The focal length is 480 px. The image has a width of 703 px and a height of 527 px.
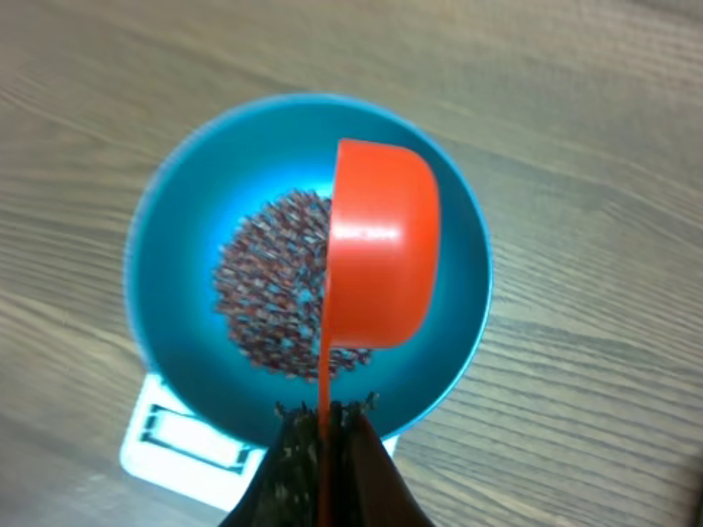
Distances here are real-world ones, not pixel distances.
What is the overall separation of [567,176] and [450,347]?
0.594 feet

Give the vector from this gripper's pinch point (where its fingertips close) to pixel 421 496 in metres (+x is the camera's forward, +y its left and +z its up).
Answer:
(0.201, -0.046, -0.111)

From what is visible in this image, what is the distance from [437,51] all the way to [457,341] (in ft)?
0.757

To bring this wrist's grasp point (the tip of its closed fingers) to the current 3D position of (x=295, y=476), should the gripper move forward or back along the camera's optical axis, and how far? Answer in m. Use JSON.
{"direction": "back", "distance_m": 0.030}

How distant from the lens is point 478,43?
352 mm

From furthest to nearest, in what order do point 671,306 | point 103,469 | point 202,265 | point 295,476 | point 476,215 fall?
1. point 671,306
2. point 103,469
3. point 202,265
4. point 476,215
5. point 295,476

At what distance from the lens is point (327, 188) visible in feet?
0.914

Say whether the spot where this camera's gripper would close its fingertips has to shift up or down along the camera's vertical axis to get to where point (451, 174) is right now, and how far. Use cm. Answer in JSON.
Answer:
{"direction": "up", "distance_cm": 7.6}

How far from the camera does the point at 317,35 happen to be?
1.150ft

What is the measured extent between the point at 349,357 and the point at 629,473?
0.196m

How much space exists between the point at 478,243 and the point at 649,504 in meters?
0.217

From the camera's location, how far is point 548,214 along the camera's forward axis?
12.98 inches

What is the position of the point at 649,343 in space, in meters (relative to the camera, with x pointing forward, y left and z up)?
(0.316, -0.196, -0.053)

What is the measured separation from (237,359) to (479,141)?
8.70 inches

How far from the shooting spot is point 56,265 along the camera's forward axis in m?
0.316

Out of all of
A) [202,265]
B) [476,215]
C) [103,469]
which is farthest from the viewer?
[103,469]

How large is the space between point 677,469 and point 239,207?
1.038 ft

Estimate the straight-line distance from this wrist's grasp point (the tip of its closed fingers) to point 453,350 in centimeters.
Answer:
13.7

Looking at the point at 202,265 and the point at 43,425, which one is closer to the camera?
the point at 202,265

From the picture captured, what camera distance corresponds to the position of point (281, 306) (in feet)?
0.891

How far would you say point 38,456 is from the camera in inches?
11.58

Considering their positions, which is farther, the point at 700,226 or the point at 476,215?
the point at 700,226

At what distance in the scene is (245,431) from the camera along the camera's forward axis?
0.211 metres

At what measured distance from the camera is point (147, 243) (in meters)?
0.225

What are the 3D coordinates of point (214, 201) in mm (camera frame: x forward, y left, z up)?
(261, 76, 34)

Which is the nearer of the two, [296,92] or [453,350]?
[453,350]

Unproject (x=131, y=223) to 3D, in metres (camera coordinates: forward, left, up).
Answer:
(0.322, 0.152, 0.028)
